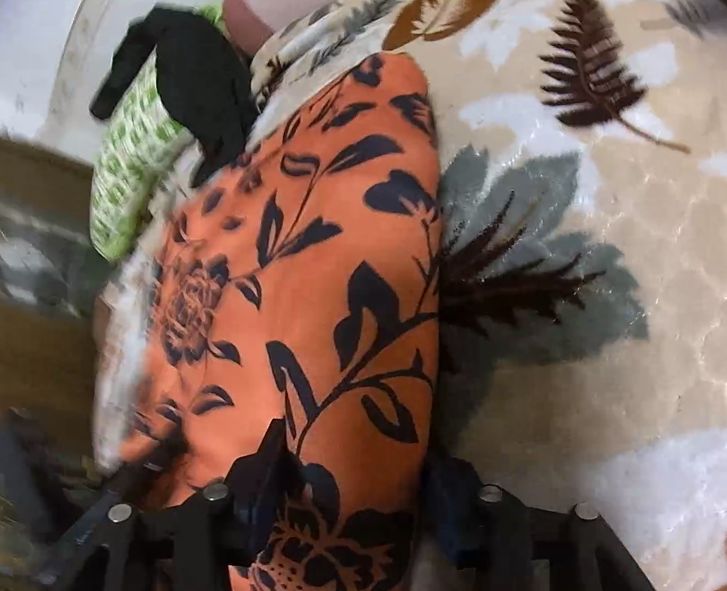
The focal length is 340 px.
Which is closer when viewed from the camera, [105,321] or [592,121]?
[592,121]

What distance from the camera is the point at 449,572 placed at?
88 millimetres

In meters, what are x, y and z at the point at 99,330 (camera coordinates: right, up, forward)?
(-0.608, -0.059, 0.593)

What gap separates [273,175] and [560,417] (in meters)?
0.17

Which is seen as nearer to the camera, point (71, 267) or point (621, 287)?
point (621, 287)

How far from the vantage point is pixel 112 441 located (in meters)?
0.38

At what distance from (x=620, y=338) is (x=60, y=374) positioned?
1.18 m

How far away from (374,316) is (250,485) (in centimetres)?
5.9

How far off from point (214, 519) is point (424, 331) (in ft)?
0.26

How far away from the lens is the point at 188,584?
3.8 centimetres

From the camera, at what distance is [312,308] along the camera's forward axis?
4.14 inches

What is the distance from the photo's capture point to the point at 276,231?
14.3cm

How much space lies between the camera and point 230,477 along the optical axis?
0.244ft

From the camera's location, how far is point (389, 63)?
155 mm

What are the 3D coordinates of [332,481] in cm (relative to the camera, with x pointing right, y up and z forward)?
(-0.8, -5.0, 8.0)

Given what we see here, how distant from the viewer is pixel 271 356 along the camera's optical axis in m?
0.11

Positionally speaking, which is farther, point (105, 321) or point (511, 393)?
point (105, 321)
